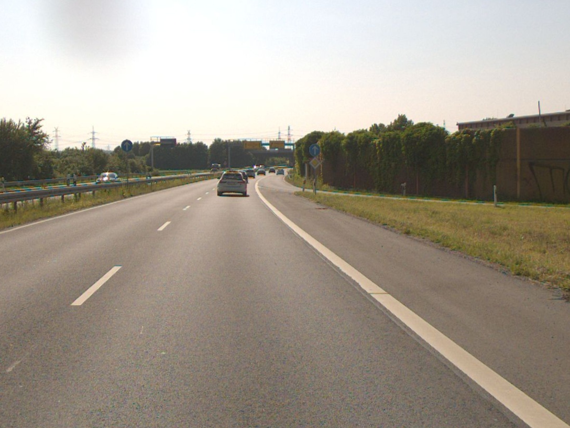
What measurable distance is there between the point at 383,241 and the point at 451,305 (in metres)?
8.91

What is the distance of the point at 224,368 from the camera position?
261 inches

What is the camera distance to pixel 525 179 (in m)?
55.5

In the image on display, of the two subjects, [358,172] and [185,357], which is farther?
[358,172]

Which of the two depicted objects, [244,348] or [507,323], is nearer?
[244,348]

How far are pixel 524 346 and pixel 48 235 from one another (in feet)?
44.2

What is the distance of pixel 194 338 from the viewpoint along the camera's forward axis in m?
7.82

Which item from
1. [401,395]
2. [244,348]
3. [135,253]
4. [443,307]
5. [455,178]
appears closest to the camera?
[401,395]

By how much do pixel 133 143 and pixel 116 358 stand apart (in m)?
47.5

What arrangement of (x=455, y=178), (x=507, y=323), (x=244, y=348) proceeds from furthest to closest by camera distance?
(x=455, y=178) > (x=507, y=323) > (x=244, y=348)

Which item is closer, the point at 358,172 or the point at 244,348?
the point at 244,348

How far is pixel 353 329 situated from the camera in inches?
328

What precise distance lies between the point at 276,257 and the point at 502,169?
4464 centimetres

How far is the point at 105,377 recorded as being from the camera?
628cm

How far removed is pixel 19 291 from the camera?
10.4 meters

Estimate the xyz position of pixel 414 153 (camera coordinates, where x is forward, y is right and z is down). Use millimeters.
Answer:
(63935, 9725, -4351)

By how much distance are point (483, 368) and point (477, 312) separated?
2701 millimetres

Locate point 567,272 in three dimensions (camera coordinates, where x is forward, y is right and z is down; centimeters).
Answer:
(1285, 418, 82)

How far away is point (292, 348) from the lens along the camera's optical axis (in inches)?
295

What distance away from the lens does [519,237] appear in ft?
72.2

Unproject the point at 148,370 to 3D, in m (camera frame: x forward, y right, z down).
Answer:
(6.56, -1.06, 1.15)

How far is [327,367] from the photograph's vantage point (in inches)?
265

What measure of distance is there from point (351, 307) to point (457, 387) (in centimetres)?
352
